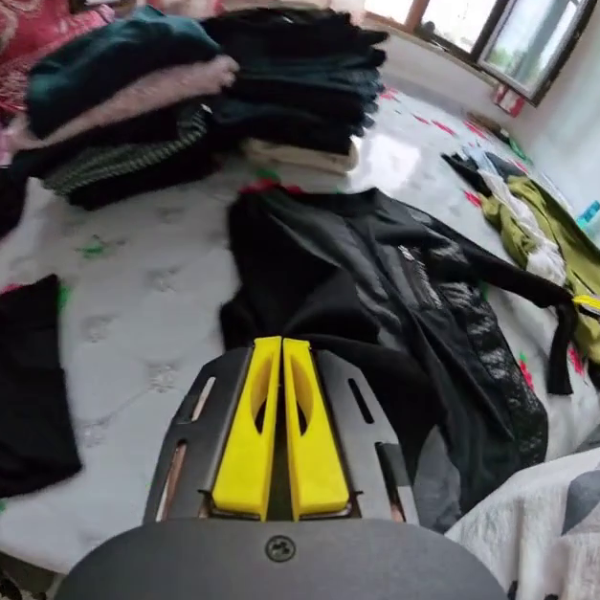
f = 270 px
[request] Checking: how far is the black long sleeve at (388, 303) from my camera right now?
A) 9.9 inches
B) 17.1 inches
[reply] B
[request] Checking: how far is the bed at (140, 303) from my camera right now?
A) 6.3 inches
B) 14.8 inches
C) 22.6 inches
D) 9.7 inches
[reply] B
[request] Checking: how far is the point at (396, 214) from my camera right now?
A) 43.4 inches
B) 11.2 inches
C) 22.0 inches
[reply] C
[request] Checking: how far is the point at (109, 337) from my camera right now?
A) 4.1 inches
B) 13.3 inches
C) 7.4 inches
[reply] B
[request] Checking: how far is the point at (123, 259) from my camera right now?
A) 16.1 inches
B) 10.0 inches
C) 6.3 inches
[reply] A
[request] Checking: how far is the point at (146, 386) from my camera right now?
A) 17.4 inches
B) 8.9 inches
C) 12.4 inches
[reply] C
